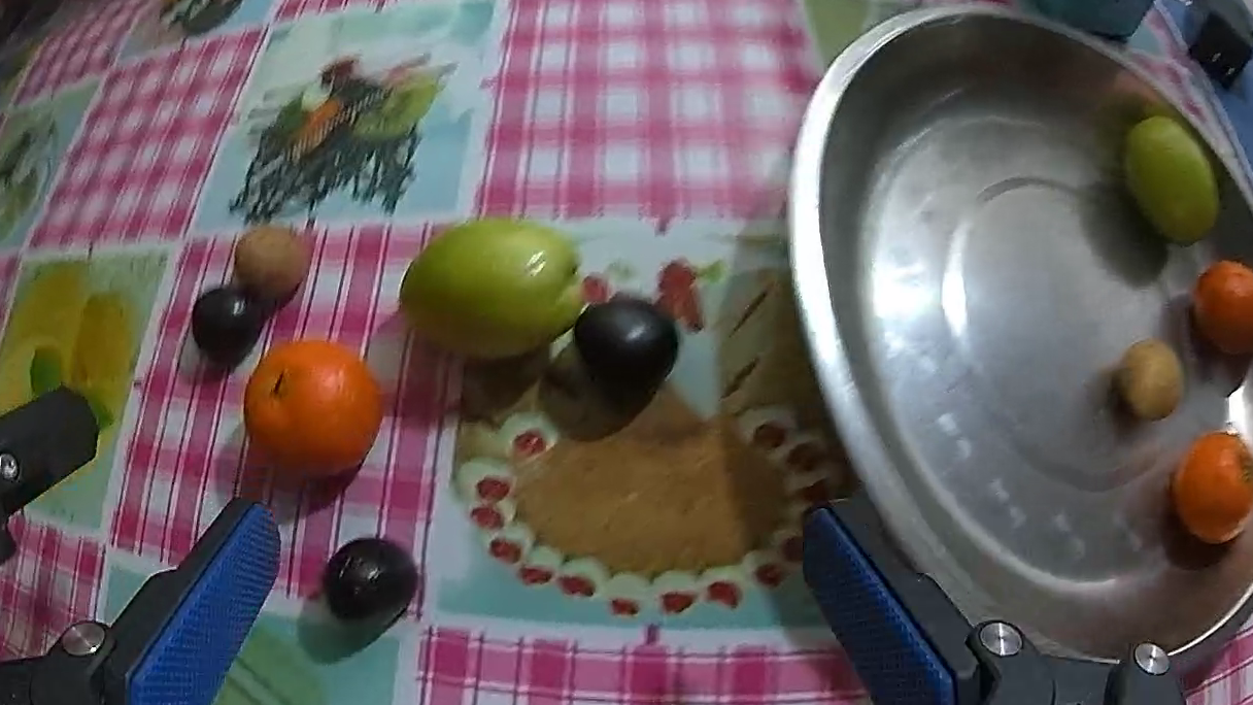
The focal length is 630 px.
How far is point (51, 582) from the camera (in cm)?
17.2
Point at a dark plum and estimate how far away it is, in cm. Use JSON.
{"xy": [625, 342], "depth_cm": 15.7}
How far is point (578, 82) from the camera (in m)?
0.22
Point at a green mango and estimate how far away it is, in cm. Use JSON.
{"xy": [488, 288], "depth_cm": 15.4}
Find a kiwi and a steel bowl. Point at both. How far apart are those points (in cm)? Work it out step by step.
Kiwi: pixel (269, 260), depth ~ 18.5 cm
Steel bowl: pixel (932, 192), depth ~ 17.8 cm
Difference in the image plane ~ 21.7 cm
Depth difference = 18.5 - 17.8 = 0.7 cm
Distance = sqrt(difference in the image plane**2 + depth difference**2) = sqrt(21.7**2 + 0.7**2) = 21.7 cm
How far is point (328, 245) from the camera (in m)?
0.21
